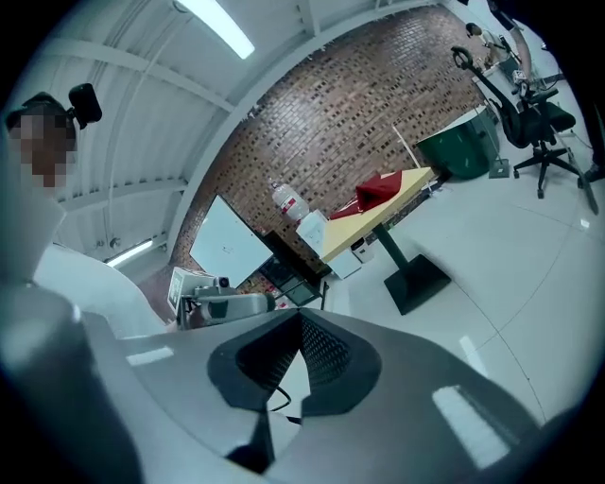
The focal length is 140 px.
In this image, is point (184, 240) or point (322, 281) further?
point (184, 240)

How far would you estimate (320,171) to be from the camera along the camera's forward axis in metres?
1.666

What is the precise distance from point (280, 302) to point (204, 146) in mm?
2749

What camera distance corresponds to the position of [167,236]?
2.678m

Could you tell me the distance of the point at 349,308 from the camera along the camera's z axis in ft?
4.163

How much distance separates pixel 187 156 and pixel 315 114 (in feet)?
6.808

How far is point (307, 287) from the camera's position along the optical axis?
1772 millimetres

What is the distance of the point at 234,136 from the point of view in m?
1.665

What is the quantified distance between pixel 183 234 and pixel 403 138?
402.1 cm

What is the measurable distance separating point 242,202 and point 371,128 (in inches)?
78.59

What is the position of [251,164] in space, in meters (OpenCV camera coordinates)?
(-0.670, -1.033, 1.778)

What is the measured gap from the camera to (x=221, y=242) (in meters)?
1.597

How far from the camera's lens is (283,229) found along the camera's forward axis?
2.035 metres

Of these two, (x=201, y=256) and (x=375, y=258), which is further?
(x=201, y=256)

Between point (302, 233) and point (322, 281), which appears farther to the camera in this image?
point (322, 281)

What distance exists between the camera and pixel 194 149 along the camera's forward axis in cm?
178.9

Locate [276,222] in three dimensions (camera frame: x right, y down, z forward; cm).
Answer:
(-34.7, -25.3, 201.7)

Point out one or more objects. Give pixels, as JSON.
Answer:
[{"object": "tablecloth", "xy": [379, 187]}]
